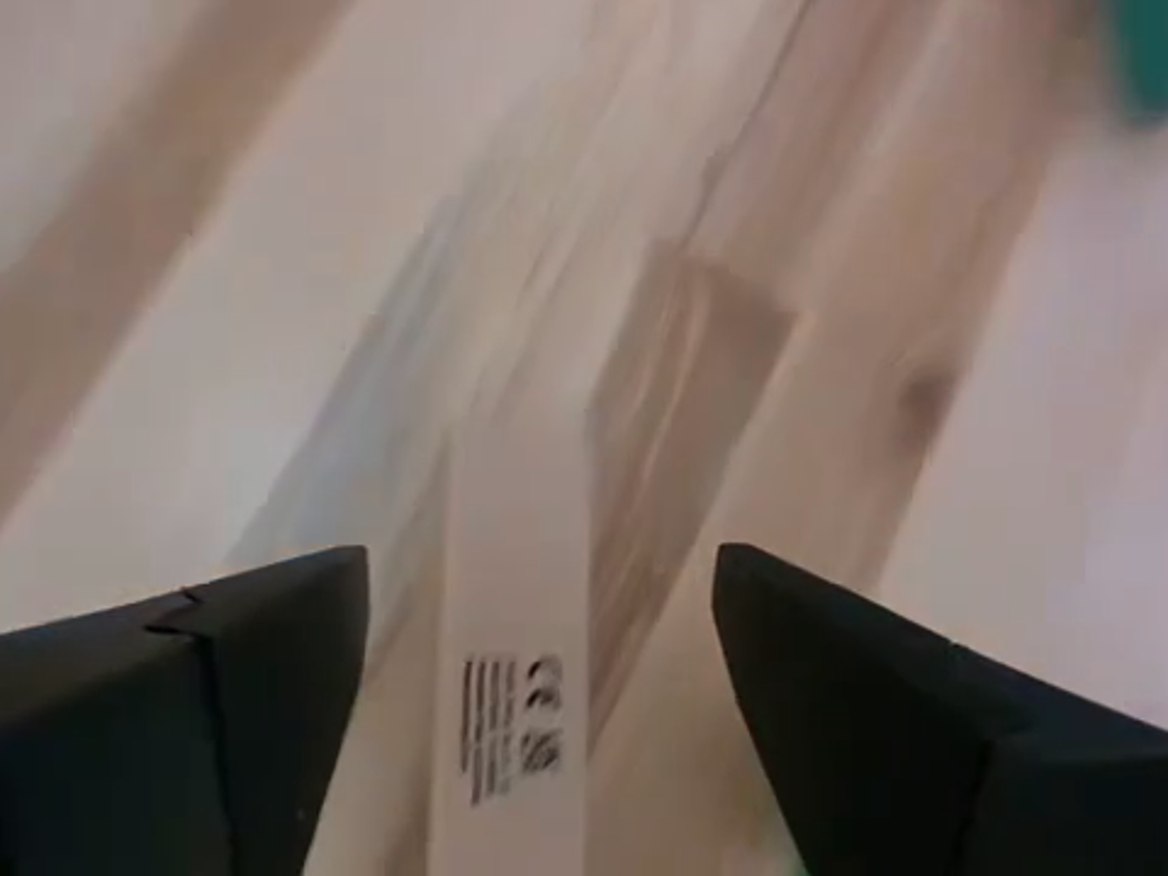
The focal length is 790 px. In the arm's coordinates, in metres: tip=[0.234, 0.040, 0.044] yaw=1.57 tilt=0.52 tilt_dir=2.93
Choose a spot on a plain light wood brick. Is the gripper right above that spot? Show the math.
Plain light wood brick: pixel (521, 619)
Where the gripper would land: (484, 580)
Offset right in the image: about 0.008 m
Offset up in the image: about -0.008 m
Image right, in the arm's axes = (cos(yaw), sin(yaw)) = (cos(1.57), sin(1.57)) = (0.001, 1.000)
Image up, in the arm's axes = (-sin(yaw), cos(yaw)) = (-1.000, 0.001)
Move = offset right * image right + offset up * image up = 0.008 * (0.001, 1.000) + (-0.008) * (-1.000, 0.001) = (0.008, 0.008) m
Goal = tip + move = (0.234, 0.040) + (0.008, 0.008) = (0.242, 0.048) m
Distance to move = sqrt(0.008^2 + 0.008^2) = 0.011 m
Lined up (within 0.02 m)? 0.011 < 0.02, so yes
